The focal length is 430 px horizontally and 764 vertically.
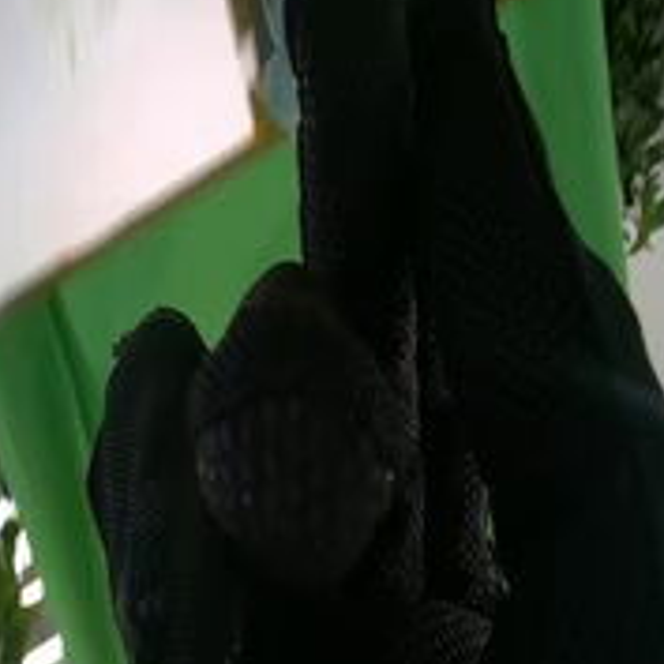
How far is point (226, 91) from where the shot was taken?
0.803 feet

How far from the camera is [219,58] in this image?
0.21m

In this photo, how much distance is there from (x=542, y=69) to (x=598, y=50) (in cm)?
17.4

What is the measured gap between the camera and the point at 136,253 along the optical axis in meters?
1.20

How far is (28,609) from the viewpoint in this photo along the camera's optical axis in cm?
241.9

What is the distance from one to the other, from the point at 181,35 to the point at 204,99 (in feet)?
0.18

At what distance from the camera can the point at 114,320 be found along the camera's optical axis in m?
1.21

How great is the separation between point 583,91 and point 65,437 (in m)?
1.67

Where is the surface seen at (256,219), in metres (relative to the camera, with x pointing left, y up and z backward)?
(0.218, 0.182, -1.226)

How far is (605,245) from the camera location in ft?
4.37

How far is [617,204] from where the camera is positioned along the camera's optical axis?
1.35 m

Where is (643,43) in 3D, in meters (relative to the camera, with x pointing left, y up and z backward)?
(-1.640, 0.855, -2.299)

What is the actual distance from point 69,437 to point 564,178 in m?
1.58

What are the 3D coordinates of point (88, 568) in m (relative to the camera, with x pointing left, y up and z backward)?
(0.741, -0.404, -1.242)

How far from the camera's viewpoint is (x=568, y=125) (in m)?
1.33

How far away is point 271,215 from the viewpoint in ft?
4.05

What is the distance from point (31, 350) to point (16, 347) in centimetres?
3.7
